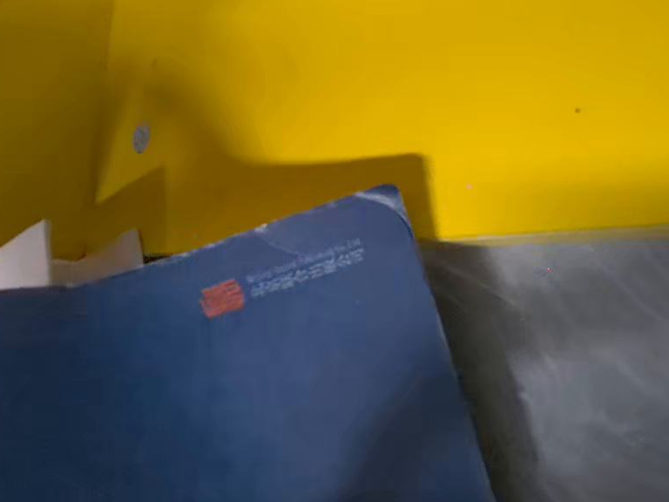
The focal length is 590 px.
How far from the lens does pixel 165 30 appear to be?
20.5 cm

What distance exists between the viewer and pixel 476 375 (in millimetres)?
120

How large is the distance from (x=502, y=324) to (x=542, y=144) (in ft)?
0.12

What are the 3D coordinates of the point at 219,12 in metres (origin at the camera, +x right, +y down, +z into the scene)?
(-0.032, -0.066, 0.184)

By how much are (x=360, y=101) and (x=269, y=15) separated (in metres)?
0.04

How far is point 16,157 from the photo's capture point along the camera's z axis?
0.713ft

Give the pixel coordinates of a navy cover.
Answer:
(123, 432)

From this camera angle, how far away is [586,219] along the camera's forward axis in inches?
3.76

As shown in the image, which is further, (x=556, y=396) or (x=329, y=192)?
(x=329, y=192)

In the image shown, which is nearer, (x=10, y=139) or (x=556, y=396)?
(x=556, y=396)

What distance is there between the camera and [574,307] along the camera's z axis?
0.10 metres

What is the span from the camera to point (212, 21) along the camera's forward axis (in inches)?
7.32

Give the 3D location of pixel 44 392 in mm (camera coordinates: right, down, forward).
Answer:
(-45, 21, 113)

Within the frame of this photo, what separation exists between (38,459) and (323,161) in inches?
2.94

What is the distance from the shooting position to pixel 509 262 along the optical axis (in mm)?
116

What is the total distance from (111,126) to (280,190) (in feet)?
0.32

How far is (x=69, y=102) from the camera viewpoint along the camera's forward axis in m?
0.23

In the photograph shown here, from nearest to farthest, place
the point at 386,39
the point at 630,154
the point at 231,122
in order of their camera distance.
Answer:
1. the point at 630,154
2. the point at 386,39
3. the point at 231,122
